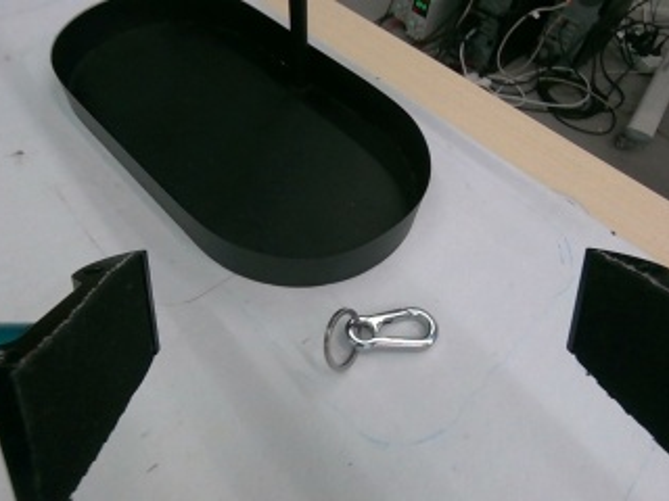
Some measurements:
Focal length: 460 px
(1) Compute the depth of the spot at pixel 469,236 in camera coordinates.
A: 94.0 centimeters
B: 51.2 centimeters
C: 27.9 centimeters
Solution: C: 27.9 centimeters
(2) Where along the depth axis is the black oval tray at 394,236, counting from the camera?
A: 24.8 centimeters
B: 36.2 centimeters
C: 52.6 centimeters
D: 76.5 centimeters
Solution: A: 24.8 centimeters
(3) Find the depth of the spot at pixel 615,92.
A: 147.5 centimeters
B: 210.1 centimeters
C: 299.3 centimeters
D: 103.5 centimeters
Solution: A: 147.5 centimeters
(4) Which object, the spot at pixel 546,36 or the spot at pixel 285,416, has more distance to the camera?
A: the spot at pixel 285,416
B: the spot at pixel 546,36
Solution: B: the spot at pixel 546,36
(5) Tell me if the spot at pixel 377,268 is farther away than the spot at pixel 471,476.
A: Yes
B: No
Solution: A: Yes
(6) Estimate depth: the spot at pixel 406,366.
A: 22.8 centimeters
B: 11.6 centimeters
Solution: A: 22.8 centimeters
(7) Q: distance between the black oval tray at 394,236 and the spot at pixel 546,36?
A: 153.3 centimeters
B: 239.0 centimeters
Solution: A: 153.3 centimeters
